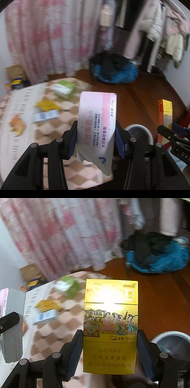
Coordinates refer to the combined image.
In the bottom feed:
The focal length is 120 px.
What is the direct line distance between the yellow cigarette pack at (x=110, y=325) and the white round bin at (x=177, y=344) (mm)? 556 millimetres.
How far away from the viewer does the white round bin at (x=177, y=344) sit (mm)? 501 millimetres.
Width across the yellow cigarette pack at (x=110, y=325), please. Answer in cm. 5.3 centimetres.
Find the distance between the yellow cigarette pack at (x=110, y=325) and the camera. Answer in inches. 4.4 inches.
